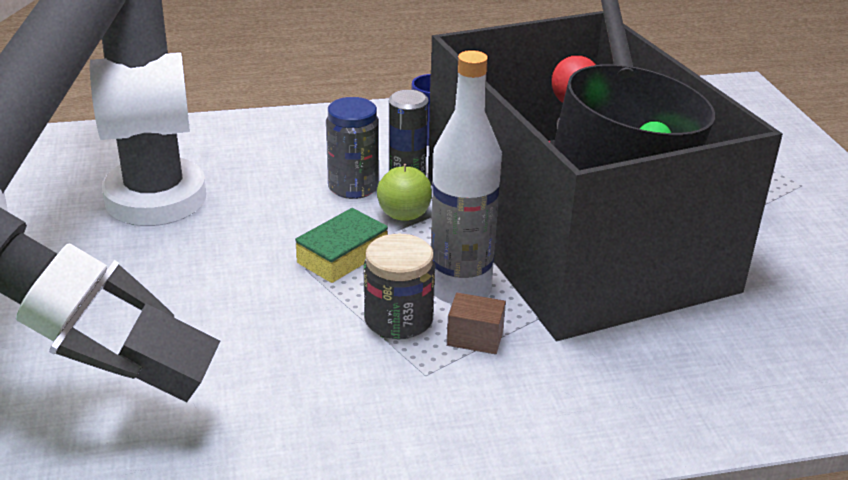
(1) Estimate the actual length of the jar seen at (399,286).
Solution: 0.4 ft
(2) How long is the can seen at (408,130) in actual size?
Solution: 0.3 ft
(3) Based on this photo, what's the distance between the jar seen at (399,286) and the pot seen at (627,106)?
Solution: 1.2 ft
